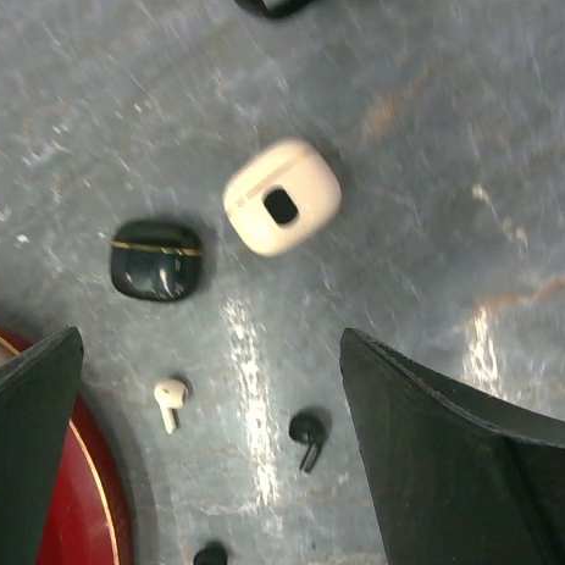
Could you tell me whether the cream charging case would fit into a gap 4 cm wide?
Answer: No
